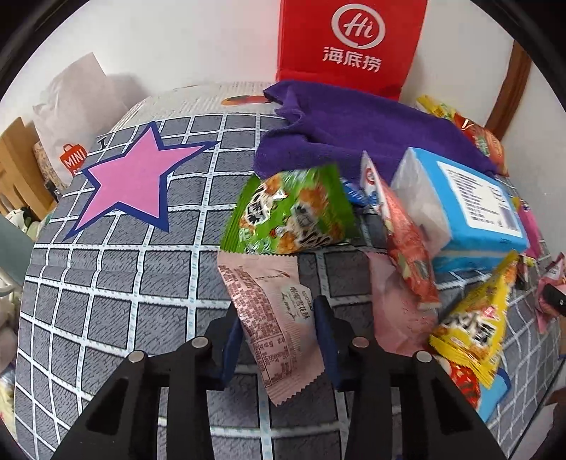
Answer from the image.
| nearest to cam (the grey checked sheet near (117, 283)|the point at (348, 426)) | point at (348, 426) |
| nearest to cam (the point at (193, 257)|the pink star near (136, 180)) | point at (193, 257) |
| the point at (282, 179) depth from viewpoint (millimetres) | 120 |
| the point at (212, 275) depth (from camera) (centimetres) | 13.3 |
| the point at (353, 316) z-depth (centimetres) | 12.6 |
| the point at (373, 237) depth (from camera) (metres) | 0.158 |
